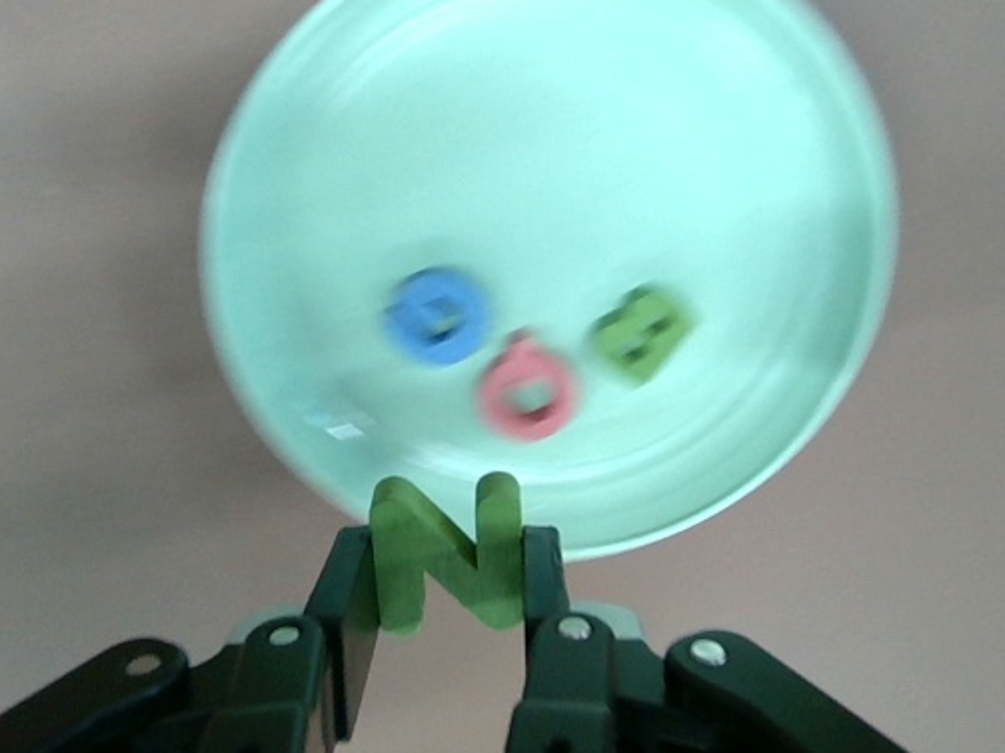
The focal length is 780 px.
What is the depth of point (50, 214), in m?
0.238
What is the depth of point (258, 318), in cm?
23.4
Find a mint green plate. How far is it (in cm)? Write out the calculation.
Location: (576, 108)
Opposite edges: (216, 162), (885, 292)
Size in the image = √((885 − 216)² + (292 − 162)²) = 682 px
Real size ≈ 19.6 cm
Depth = focal length × real size ÷ size in the image = 780 × 19.6 ÷ 682 = 22.4 cm
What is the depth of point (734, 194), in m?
0.240
